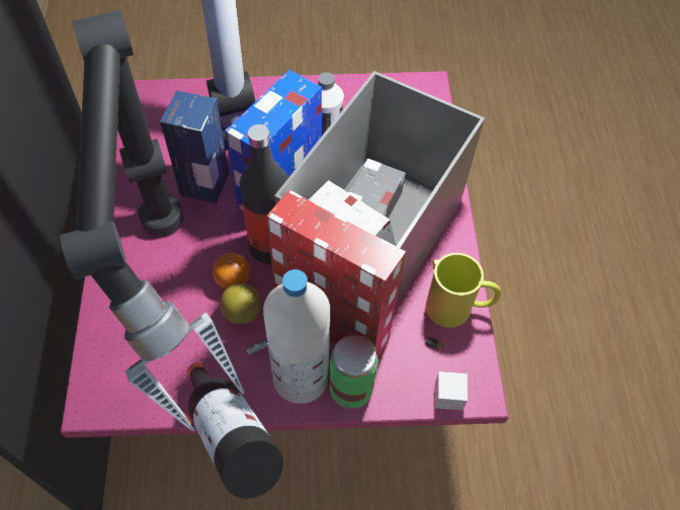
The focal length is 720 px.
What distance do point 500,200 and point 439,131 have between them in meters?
0.940

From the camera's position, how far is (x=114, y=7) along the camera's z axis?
99.19 inches

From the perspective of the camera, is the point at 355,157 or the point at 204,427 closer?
the point at 204,427

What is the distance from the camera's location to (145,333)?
886 mm

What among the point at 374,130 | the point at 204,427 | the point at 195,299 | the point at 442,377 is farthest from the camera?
the point at 374,130

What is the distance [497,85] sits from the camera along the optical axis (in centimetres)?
235.6

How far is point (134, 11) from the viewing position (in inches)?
98.82

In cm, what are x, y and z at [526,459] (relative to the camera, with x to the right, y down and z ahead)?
(43.8, 48.1, 172.1)

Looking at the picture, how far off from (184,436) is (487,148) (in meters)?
1.220

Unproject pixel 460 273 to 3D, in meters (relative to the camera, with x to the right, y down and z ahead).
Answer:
(0.197, 0.031, 1.190)

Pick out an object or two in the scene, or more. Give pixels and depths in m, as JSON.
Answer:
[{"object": "box", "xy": [195, 146], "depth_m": 1.193}, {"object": "ball", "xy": [240, 304], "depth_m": 1.147}, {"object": "jar", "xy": [352, 371], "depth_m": 1.014}]

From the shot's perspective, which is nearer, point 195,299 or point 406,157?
point 195,299

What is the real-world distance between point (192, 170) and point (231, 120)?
0.147m

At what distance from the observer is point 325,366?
1.064 meters

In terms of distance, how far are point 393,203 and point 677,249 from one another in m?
1.122

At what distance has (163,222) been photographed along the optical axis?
4.130 ft

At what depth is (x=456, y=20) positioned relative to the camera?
8.248ft

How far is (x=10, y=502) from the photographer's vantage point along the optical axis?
1634mm
